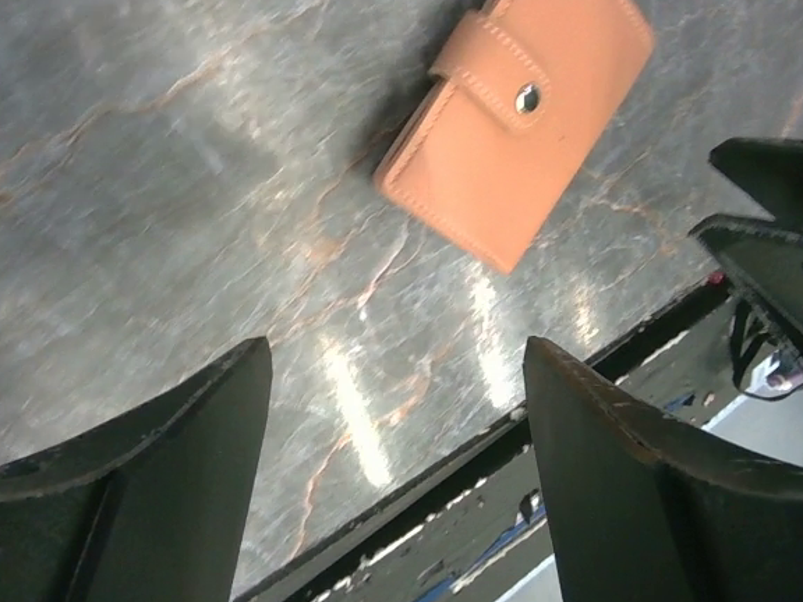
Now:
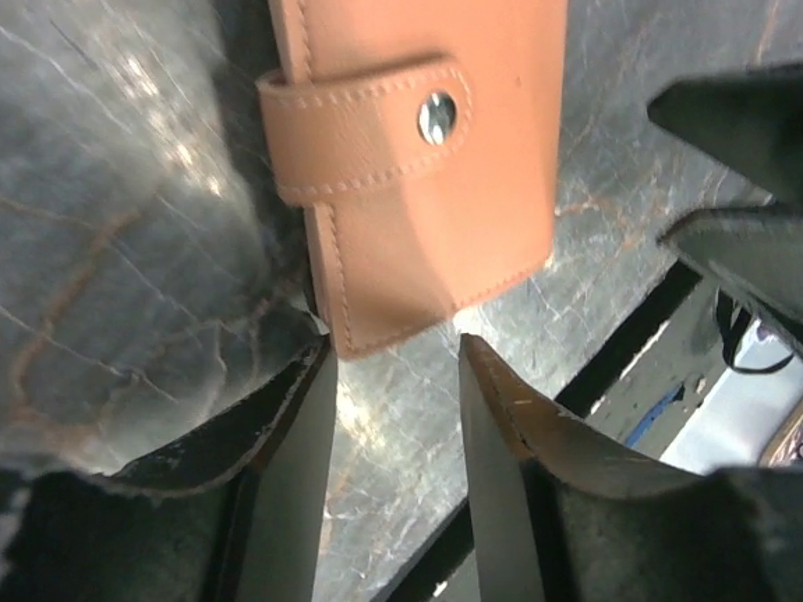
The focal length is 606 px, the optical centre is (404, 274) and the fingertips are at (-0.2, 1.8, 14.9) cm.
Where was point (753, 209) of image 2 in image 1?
[753, 220]
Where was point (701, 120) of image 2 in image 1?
[742, 167]
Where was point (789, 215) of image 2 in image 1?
[776, 227]
